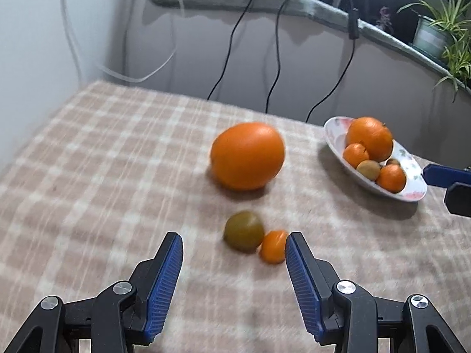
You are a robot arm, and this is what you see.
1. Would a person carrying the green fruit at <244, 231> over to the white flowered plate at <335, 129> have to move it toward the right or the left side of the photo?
right
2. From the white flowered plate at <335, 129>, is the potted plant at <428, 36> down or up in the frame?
up
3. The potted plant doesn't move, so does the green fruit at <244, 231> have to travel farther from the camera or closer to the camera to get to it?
farther
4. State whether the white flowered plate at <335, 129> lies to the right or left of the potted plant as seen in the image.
left
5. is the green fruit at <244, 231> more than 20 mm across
Yes
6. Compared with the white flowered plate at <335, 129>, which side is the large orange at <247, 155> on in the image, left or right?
left
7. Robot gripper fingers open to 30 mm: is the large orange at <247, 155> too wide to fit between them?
Yes
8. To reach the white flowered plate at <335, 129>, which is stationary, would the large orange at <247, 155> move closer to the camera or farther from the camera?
farther
